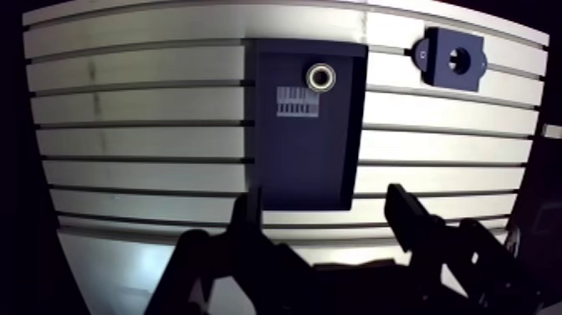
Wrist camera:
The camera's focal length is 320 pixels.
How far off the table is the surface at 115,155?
0.0 cm
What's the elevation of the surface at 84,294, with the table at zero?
1.6 cm
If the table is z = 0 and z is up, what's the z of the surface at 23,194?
5.1 cm
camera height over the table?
38.3 cm
